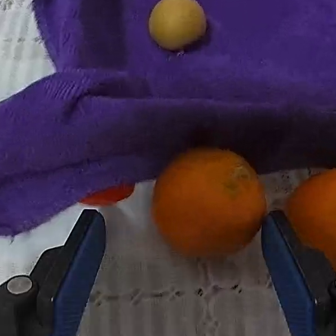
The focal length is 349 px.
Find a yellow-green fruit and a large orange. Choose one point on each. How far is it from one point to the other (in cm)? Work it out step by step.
Yellow-green fruit: pixel (178, 21), depth ≈ 15.1 cm
Large orange: pixel (208, 201), depth ≈ 10.8 cm
Gap in the image plane ≈ 7.2 cm
Depth gap = 15.1 - 10.8 = 4.3 cm
Distance = √(gap in the image plane² + depth gap²) = √(7.2² + 4.3²) = 8.4 cm
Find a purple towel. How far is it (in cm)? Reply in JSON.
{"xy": [274, 54], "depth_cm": 18.2}
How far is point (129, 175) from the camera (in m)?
0.129
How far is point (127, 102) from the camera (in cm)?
11.0
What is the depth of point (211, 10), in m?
0.186
